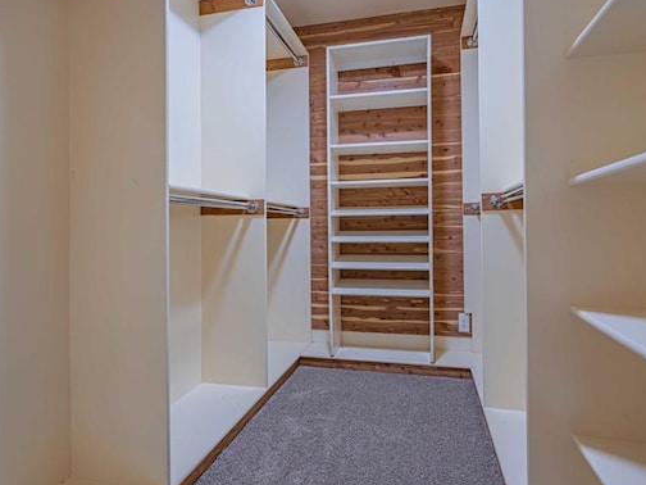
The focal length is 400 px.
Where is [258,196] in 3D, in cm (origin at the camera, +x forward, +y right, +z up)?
(211, -34, 24)

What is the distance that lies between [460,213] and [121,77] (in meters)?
2.14

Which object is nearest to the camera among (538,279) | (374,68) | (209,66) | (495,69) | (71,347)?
(538,279)

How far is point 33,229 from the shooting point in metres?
1.28

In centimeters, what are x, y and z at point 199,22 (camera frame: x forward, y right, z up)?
(215, -67, 119)

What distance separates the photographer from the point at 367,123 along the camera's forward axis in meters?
2.88

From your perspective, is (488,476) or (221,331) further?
(221,331)

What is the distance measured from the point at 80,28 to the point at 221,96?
31.6 inches

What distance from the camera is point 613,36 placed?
101 centimetres

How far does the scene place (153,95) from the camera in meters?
1.35

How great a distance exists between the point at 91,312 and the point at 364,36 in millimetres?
2529

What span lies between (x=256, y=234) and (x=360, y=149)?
0.97 meters

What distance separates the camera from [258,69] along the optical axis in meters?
2.10

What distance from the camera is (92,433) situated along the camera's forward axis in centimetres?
141

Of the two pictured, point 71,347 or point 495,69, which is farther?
point 495,69

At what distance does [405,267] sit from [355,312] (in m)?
0.67

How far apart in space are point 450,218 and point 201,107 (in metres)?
1.73

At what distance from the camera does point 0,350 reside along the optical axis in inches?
46.6

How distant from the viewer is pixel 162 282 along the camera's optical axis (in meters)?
1.35

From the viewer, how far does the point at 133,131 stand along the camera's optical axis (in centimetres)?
137

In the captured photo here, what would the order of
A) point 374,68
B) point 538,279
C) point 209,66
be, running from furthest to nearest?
1. point 374,68
2. point 209,66
3. point 538,279

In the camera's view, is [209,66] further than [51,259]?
Yes

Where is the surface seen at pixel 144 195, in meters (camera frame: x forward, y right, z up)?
(1.36, -0.60, 0.16)
